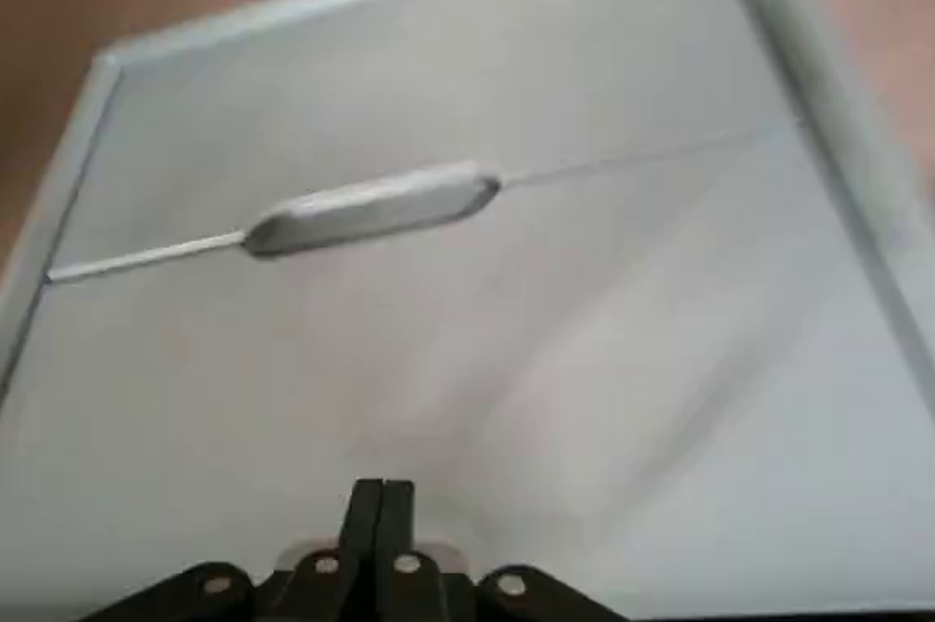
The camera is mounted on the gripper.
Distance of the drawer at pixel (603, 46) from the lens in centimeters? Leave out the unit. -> 25.4
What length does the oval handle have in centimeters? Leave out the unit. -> 10.5
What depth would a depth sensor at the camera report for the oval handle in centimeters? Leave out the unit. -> 24.4
